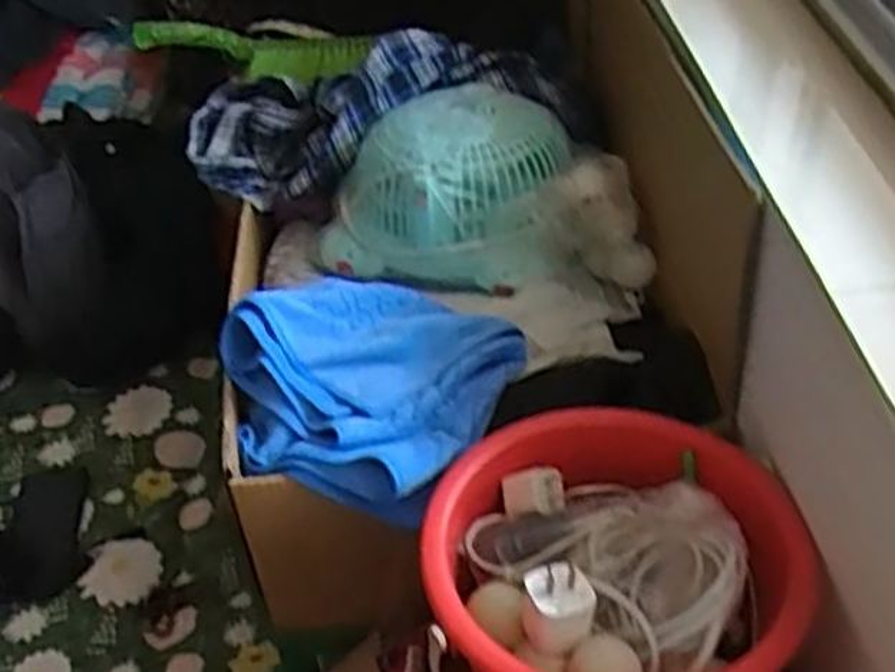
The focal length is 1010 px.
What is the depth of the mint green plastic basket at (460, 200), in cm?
89.2
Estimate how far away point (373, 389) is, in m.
0.701
